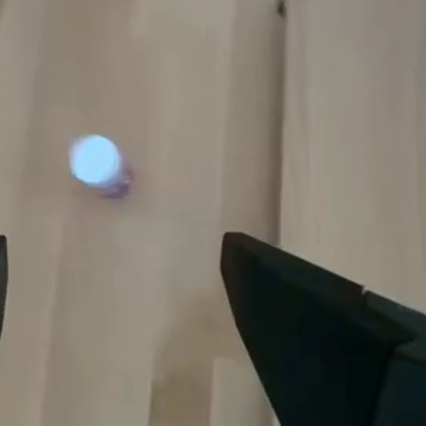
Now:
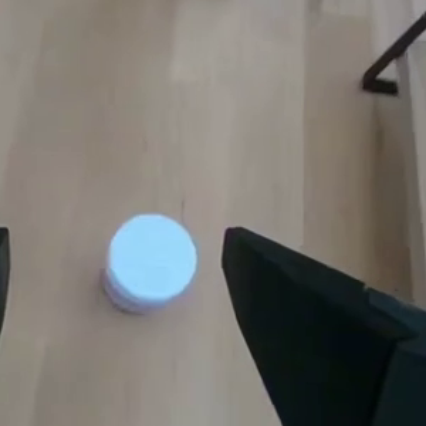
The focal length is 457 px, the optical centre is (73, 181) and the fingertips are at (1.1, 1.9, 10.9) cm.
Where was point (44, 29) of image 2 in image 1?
[43, 14]
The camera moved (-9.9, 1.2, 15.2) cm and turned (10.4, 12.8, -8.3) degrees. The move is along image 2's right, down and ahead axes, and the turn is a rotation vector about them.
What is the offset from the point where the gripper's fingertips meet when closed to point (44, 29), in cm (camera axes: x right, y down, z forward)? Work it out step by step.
Match in image 1: (43, 14)
Lens distortion: small
Corrected for the turn = (43, 14) rotated by (-10.4, -12.8, 8.3) degrees = (-40, 89)
Disparity in x = -40 - 44 = -84 px
Pixels from centre = -40 - 73 = -113 px
Depth = (focal length * move right - pixels from centre * move ahead) / disparity = (457 * (-9.9) - (-113) * 15.2) / (-84) = (-4524.3 - (-1717.6)) / (-84) = -2806.7 / (-84) = 33.4 cm
Right of the camera = (x - centre x) * depth / focal length = (44 - 73) * 33.4 / 457 = -2.1 cm
Down from the camera = (y - centre y) * depth / focal length = (29 - 181) * 33.4 / 457 = -11.1 cm
From the fingertips = (right, down, depth) - fingertips = (-2.1, -11.1, 33.4) - (1.1, 1.9, 10.9) = (-3.2, -13.0, 22.5) cm
Would closing now pinch that exact spot? no
